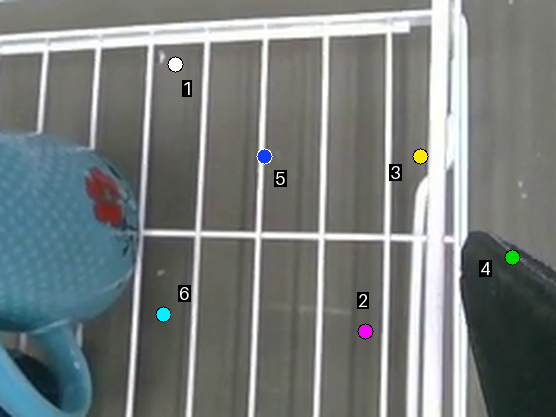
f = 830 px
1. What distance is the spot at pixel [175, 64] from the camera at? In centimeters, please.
40.6
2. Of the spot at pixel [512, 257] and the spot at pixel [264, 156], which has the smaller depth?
spot at pixel [512, 257]
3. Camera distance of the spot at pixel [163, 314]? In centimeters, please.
39.4
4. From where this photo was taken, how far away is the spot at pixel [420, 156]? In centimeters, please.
37.5
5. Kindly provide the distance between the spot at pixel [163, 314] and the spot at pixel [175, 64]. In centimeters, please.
12.3
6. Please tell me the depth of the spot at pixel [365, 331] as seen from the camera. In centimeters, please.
37.2
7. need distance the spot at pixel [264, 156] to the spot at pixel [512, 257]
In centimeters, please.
26.5
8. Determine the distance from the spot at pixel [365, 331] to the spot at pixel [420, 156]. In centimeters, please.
8.1
